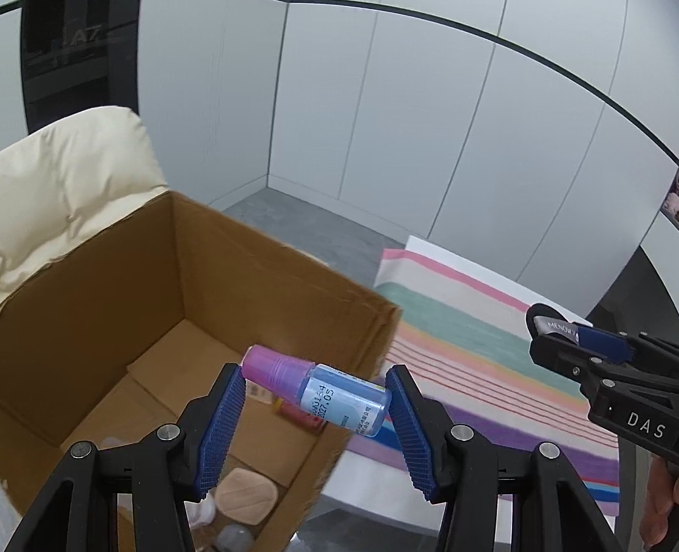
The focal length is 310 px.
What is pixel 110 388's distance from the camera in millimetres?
310

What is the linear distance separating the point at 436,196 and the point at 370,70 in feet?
1.988

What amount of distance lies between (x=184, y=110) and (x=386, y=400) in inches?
46.10

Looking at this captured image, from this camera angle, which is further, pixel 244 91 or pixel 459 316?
pixel 244 91

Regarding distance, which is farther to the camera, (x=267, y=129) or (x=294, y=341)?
(x=267, y=129)

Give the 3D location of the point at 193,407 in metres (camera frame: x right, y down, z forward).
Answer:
(-0.042, 0.038, 0.078)

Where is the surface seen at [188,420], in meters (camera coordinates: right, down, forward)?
(-0.042, 0.040, 0.073)

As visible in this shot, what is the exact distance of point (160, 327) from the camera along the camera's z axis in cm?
38.3

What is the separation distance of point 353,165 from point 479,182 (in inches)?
22.40

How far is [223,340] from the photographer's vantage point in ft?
1.382

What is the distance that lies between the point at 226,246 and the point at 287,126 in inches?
51.30

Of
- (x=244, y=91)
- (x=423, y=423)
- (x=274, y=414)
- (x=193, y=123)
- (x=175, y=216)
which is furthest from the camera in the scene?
(x=244, y=91)

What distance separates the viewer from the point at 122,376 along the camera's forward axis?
1.082 feet

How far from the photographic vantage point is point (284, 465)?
1.031ft

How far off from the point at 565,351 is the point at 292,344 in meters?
0.284

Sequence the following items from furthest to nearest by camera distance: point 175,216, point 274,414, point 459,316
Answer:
point 459,316
point 274,414
point 175,216

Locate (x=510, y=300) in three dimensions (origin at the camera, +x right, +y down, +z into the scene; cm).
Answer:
(36.1, 4.6, 58.7)

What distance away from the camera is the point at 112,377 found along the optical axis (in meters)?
0.310

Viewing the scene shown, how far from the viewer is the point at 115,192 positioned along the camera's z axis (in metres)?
0.391

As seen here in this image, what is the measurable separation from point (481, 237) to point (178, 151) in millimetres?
1282

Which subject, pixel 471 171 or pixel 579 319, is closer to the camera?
pixel 579 319

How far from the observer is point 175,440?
0.063 m

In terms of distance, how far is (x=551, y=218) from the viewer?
3.493 ft
